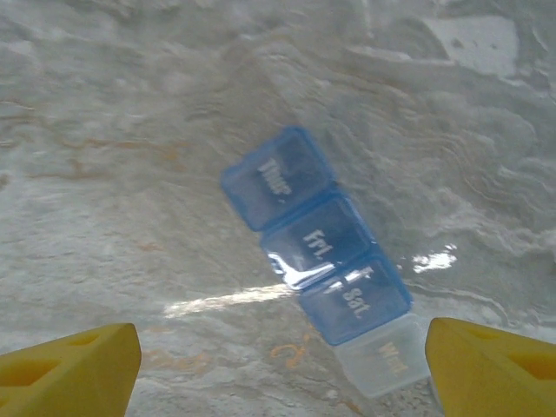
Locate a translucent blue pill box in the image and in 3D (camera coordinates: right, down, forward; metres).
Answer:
(317, 243), at (0.015, 0.014, 0.133)

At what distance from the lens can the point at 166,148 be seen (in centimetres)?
15.8

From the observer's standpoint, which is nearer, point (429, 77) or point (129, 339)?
point (129, 339)

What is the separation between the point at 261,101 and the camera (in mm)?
145

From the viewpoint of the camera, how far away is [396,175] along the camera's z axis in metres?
0.143

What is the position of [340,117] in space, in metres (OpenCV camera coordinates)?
(0.026, -0.038, 0.141)

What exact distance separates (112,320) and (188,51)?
0.475 ft

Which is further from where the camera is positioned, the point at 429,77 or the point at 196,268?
the point at 196,268

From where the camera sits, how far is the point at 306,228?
0.132 meters

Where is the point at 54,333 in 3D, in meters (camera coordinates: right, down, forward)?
(-0.131, 0.072, 0.195)

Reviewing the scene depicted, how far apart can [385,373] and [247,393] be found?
3.14 inches

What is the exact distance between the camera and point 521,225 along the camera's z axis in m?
0.138

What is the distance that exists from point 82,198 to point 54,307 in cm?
7.0

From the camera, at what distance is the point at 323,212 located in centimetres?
13.0

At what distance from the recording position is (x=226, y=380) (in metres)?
0.181

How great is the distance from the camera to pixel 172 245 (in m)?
0.169

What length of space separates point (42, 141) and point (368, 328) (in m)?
0.178

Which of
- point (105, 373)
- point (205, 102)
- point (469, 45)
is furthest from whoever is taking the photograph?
point (205, 102)
